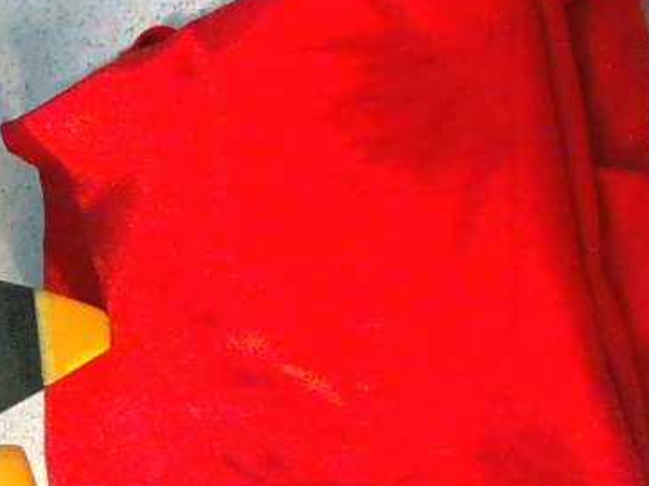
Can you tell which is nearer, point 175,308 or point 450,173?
point 450,173

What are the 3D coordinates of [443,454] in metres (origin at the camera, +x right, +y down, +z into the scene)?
(0.032, 0.057, 0.191)

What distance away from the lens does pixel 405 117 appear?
7.83 inches

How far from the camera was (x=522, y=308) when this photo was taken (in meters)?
0.173

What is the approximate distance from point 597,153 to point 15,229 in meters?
0.305

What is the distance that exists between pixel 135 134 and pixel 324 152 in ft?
0.296

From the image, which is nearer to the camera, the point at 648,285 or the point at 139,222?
the point at 648,285

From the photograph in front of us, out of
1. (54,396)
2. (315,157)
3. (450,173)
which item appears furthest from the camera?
(54,396)

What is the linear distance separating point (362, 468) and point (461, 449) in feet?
0.112

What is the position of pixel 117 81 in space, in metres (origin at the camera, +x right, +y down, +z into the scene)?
(-0.076, -0.060, 0.263)

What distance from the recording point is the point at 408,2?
0.638ft

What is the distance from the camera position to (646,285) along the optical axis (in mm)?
158

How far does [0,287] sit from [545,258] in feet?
0.612

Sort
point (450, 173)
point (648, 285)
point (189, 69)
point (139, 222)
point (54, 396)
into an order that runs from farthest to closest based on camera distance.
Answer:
point (54, 396), point (139, 222), point (189, 69), point (450, 173), point (648, 285)

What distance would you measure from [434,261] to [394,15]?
2.81 inches

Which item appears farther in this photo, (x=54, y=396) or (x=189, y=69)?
(x=54, y=396)

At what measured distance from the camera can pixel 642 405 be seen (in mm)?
160

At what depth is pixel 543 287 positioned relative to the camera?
6.60 inches

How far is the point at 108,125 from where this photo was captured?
0.275 m

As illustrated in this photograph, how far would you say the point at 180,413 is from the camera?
25.6 centimetres

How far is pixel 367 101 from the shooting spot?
206 mm

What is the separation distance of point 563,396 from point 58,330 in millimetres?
183

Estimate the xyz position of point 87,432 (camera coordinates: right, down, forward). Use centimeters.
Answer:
(-9.4, 7.5, 28.8)
